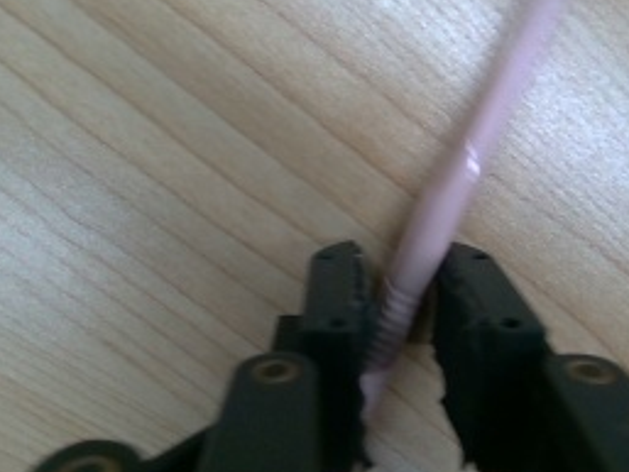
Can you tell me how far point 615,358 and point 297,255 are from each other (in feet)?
0.232

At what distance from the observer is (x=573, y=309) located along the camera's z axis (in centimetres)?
10.6

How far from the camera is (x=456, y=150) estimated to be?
102mm

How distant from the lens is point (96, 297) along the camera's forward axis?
0.115 meters

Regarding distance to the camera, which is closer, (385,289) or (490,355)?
(490,355)

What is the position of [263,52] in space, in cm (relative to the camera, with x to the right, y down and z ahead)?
(-0.9, -3.5, 10.2)

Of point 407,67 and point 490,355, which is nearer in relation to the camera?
point 490,355

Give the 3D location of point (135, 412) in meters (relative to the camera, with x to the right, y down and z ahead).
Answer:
(-0.040, 0.039, 0.120)

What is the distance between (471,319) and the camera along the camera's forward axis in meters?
0.072

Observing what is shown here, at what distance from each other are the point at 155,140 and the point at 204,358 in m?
0.047

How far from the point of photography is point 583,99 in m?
0.098

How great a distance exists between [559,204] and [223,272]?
6.9cm

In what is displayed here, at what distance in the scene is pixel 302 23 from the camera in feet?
0.329

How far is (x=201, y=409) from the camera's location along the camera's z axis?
11.9 centimetres

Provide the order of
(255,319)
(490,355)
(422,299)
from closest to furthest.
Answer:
1. (490,355)
2. (422,299)
3. (255,319)

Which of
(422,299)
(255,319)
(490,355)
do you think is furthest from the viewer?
(255,319)

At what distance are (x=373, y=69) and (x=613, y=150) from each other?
0.161ft

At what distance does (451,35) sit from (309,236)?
47mm

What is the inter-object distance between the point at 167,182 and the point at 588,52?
84 millimetres

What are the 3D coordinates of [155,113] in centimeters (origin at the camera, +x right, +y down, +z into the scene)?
(-3.1, -2.4, 10.6)

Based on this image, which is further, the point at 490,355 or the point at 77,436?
the point at 77,436

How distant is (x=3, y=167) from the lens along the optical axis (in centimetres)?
11.1

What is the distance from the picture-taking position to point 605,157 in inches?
3.93
